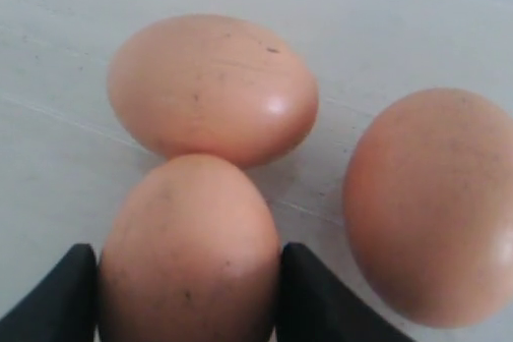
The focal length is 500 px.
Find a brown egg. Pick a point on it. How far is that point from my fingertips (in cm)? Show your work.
Where the fingertips would meet: pixel (189, 280), depth ≈ 12.0 cm
Brown egg: pixel (189, 280), depth ≈ 9.4 cm
Forward = object depth − fingertip depth = 9.4 − 12.0 = -2.6 cm
Right of the fingertips ≈ 0.0 cm
Down from the fingertips ≈ -0.7 cm
Distance = √(forward² + right² + down²) = √((-2.6)² + 0.0² + (-0.7)²) = 2.7 cm
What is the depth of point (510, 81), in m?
0.164
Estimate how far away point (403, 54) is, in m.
0.173
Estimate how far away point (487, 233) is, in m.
0.099
